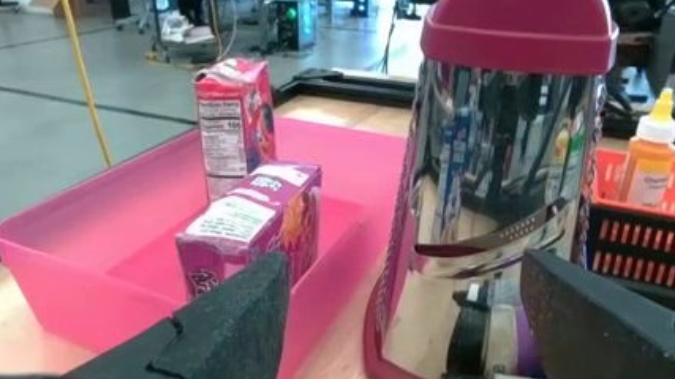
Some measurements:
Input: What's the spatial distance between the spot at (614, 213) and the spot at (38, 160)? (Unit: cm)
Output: 267.7 cm
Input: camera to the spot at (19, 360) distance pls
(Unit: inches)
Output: 11.7 in
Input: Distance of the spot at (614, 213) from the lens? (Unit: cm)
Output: 34.4 cm
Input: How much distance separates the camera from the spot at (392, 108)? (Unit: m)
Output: 0.716 m
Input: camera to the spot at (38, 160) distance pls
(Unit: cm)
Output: 247.5 cm
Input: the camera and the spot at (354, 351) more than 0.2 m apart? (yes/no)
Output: yes
